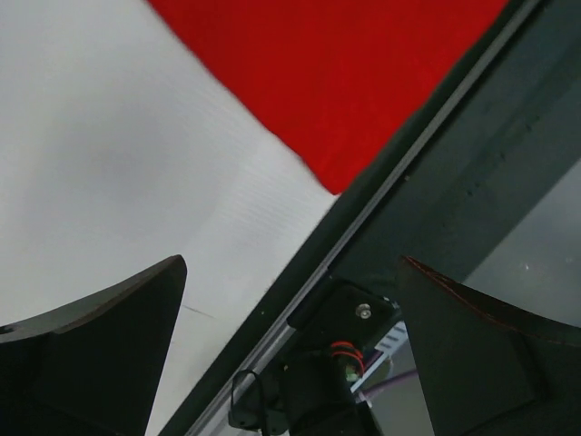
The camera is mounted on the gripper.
[request] the depth at the black rail located at (453, 173), in centimetres?
[reply] 28.4cm
[request] Find the distance between pixel (468, 100) and pixel (149, 160). Use centimetres.
[reply] 23.0cm
[request] Please tell me the depth of pixel (330, 129) as seen from the camera. Use centimetres.
[reply] 24.6cm
[request] Determine whether pixel (171, 143) is located at a distance greater than 11cm from the camera. Yes or no?
[reply] Yes
